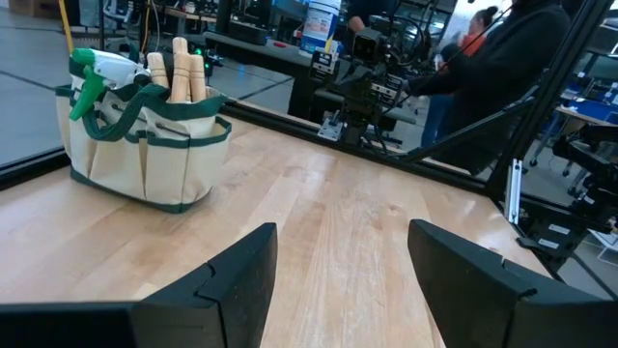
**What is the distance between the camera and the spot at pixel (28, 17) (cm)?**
It's roughly 461.0 cm from the lens.

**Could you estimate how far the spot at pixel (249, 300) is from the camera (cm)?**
7.5 cm.

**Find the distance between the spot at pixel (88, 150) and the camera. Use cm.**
I'd estimate 35.3 cm.

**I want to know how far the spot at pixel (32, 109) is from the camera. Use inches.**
Depth: 95.1 in.

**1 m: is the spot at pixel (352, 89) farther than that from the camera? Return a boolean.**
False

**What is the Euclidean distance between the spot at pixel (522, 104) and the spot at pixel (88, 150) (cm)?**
It's about 78.2 cm.

